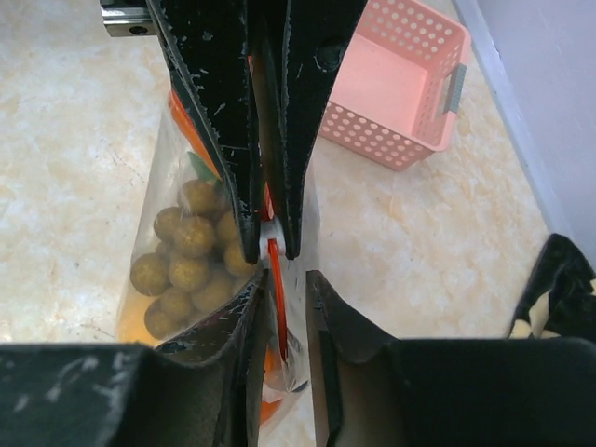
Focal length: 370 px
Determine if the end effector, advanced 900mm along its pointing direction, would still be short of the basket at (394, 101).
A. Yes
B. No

B

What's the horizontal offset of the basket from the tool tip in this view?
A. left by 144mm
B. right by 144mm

B

